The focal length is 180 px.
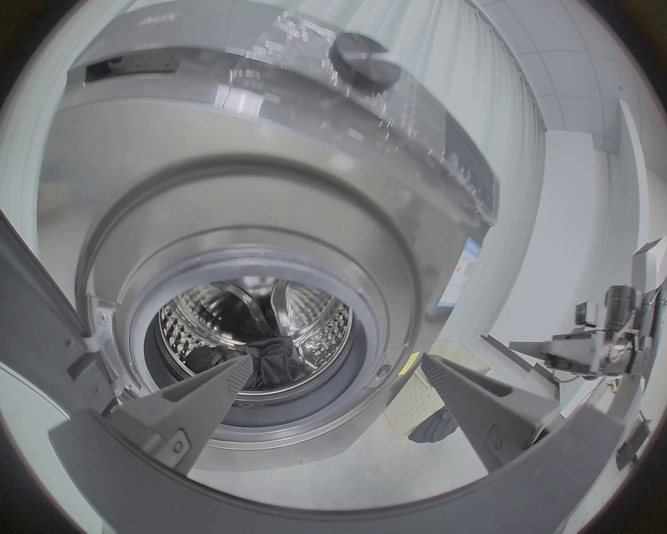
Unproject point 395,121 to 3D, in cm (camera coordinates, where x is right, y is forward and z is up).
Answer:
(5.4, 12.6, 12.7)

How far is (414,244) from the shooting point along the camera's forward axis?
19.6 centimetres

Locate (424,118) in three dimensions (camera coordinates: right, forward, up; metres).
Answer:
(0.094, 0.140, 0.152)

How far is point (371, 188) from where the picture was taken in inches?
5.93

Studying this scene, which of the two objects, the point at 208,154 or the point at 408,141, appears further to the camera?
the point at 408,141

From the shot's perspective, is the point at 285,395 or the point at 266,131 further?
the point at 285,395

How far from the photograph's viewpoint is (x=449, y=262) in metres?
0.23

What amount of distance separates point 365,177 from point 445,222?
0.412 ft

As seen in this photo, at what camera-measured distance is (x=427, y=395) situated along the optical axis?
48.3cm

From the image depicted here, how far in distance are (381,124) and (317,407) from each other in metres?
0.41

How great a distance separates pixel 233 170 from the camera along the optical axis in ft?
0.37

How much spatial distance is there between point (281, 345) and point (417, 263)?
16.49 inches

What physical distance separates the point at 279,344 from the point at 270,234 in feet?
1.44

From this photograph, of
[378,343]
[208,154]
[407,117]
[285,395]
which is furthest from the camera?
[285,395]

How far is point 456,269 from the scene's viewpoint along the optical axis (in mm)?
247

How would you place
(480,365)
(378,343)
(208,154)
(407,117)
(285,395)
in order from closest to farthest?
(208,154)
(407,117)
(378,343)
(285,395)
(480,365)

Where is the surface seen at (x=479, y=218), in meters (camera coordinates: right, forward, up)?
(0.218, 0.219, 0.072)

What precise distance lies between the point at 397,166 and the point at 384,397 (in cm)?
41.6

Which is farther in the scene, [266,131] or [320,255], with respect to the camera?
[320,255]

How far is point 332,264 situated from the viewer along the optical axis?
0.18 meters

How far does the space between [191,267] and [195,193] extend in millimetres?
59

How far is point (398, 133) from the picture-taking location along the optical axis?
5.14 inches

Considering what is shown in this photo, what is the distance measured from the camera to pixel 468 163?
18.3 cm
